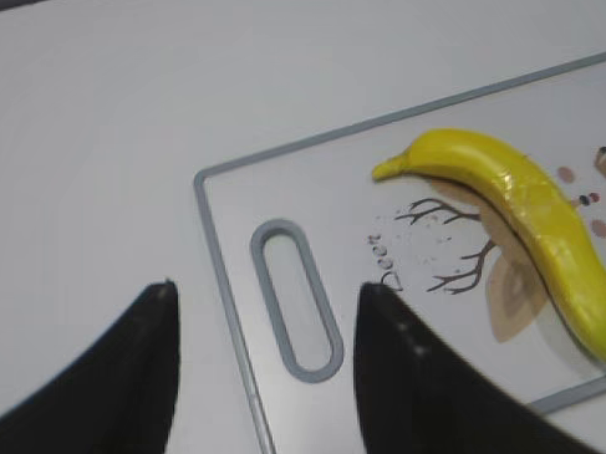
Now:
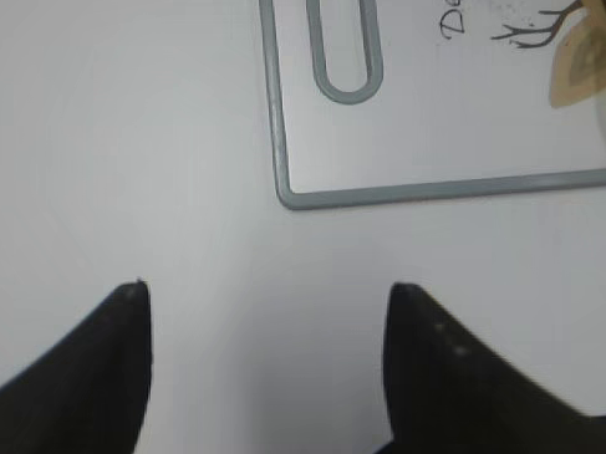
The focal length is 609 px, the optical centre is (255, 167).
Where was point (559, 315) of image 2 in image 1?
out of view
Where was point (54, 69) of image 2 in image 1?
hidden
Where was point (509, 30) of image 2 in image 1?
[440, 280]
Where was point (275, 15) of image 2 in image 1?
[238, 311]
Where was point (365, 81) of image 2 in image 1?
[330, 355]
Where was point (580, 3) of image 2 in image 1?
[492, 242]
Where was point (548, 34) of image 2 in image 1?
[474, 276]
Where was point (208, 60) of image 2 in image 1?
[187, 366]
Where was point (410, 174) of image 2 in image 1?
hidden
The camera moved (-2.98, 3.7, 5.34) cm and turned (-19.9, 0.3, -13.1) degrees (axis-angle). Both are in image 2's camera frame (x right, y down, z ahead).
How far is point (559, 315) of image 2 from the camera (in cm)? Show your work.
Same point in image 1: out of view, so can't triangulate
Depth by eye: about 32.9 cm
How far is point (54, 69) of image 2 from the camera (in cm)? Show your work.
Same point in image 1: hidden, so can't triangulate
Depth by eye: about 35.7 cm
